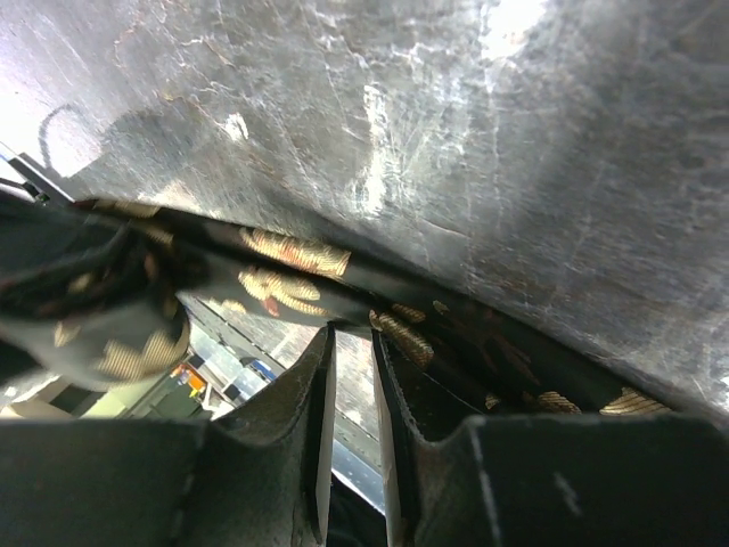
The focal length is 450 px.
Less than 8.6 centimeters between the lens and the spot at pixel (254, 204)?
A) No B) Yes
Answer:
A
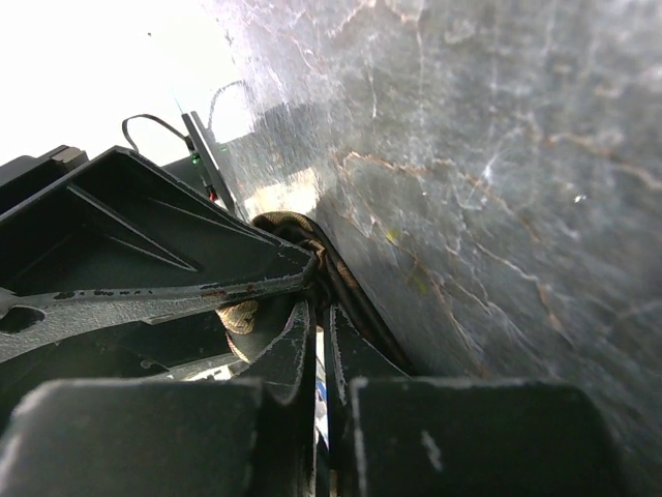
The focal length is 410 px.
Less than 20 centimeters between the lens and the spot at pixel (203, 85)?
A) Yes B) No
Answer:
B
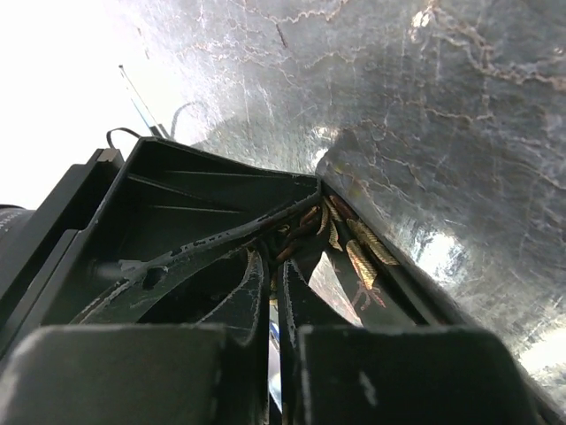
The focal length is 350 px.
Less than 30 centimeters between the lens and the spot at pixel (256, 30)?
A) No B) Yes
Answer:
B
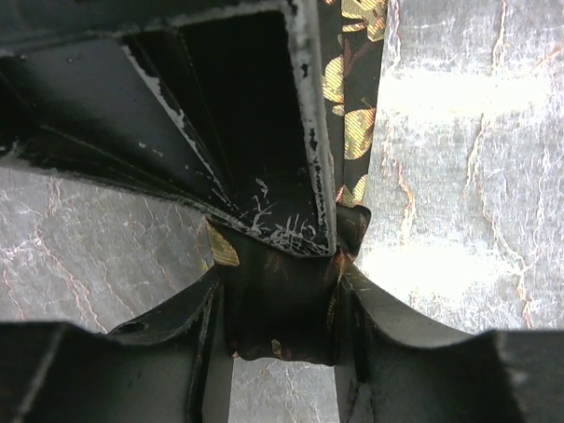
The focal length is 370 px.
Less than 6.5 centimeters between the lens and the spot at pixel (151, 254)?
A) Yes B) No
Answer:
B
